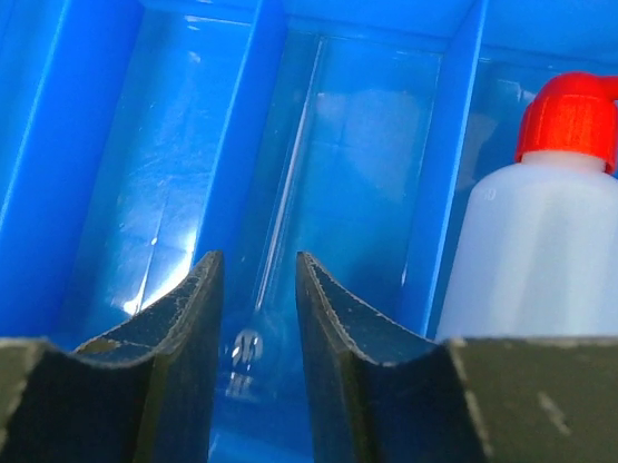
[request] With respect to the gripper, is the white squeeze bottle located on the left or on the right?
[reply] right
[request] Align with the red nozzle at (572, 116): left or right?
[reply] right
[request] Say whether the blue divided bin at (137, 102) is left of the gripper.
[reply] Yes.
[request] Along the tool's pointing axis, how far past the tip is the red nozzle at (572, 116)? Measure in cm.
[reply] 4.7
